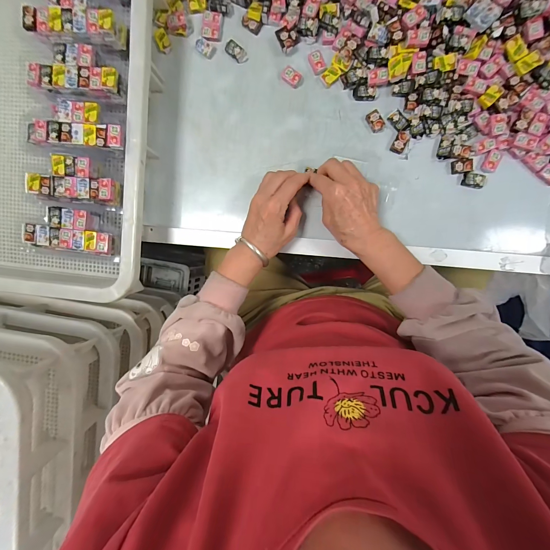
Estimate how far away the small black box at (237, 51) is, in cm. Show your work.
Endpoints: (226, 43), (246, 61)
Real size ~ 3.9 cm
Size in pixels = sqrt((246 - 226)**2 + (61 - 43)**2) = 27 px
Focal length ~ 270 px
Distance from the camera = focal length * real size / size in pixels = 270 * 3.9 / 27 = 39.0 cm
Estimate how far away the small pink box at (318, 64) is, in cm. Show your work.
Endpoints: (312, 51), (321, 73)
Real size ~ 3.3 cm
Size in pixels = sqrt((321 - 312)**2 + (73 - 51)**2) = 24 px
Distance from the camera = focal length * real size / size in pixels = 270 * 3.3 / 24 = 37.1 cm
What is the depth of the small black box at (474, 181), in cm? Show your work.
Endpoints: (462, 177), (485, 183)
Real size ~ 3.2 cm
Size in pixels = sqrt((485 - 462)**2 + (183 - 177)**2) = 24 px
Distance from the camera = focal length * real size / size in pixels = 270 * 3.2 / 24 = 36.0 cm
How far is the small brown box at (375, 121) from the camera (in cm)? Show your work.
Endpoints: (370, 112), (381, 131)
Real size ~ 3.1 cm
Size in pixels = sqrt((381 - 370)**2 + (131 - 112)**2) = 22 px
Distance from the camera = focal length * real size / size in pixels = 270 * 3.1 / 22 = 38.0 cm
